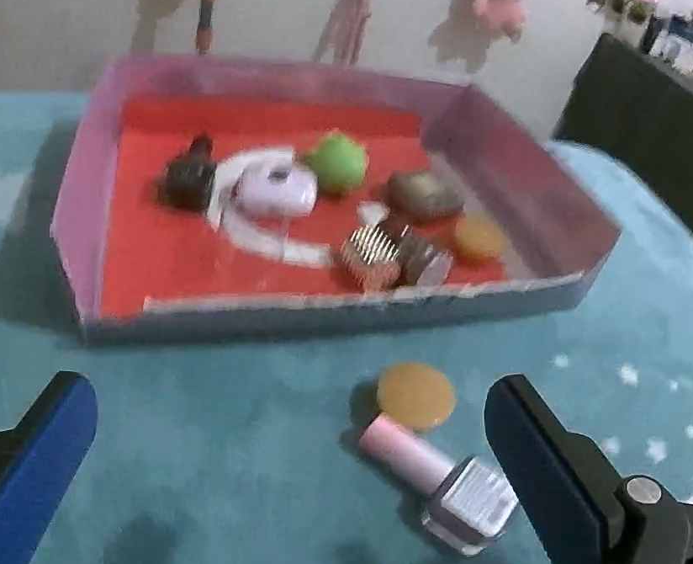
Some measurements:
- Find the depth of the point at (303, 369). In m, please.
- From where the picture was taken, the point at (303, 369) is about 0.251 m away.
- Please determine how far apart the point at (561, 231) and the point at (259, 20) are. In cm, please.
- The 3D distance between the point at (561, 231) and the point at (259, 20) comes to 104.3 cm.
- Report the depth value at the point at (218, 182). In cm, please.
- In this image, the depth of the point at (218, 182) is roughly 34.8 cm.
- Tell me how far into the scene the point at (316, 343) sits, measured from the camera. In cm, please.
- Measured from the camera, the point at (316, 343) is 26.5 cm away.
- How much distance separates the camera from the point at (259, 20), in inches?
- The point at (259, 20) has a depth from the camera of 44.5 in.
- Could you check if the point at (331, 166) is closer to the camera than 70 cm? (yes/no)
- Yes
